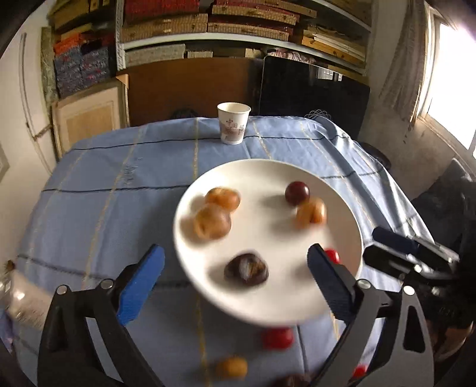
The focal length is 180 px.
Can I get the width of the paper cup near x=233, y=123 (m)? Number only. 0.061
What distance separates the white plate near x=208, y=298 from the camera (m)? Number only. 0.150
